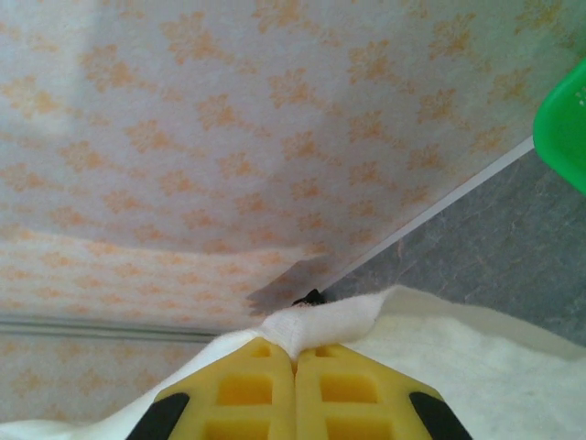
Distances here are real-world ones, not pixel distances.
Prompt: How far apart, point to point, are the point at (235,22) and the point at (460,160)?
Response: 39.7 cm

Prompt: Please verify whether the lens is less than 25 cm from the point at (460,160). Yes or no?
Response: no

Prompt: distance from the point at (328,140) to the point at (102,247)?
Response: 43.6 cm

